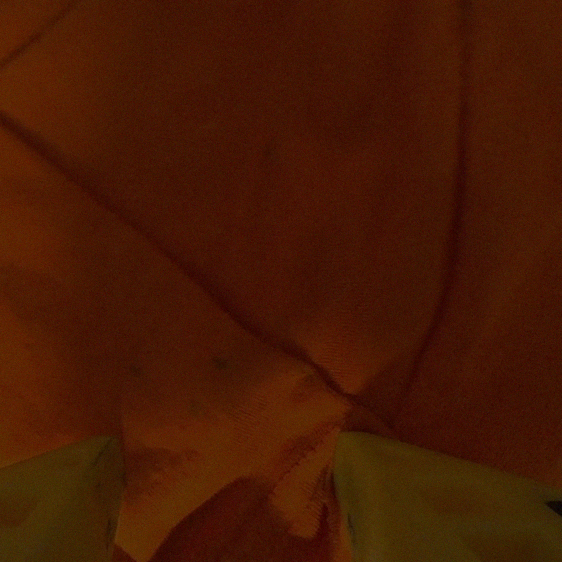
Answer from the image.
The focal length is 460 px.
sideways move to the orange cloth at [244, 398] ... right: 3mm
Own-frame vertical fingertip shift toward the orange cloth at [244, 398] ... up
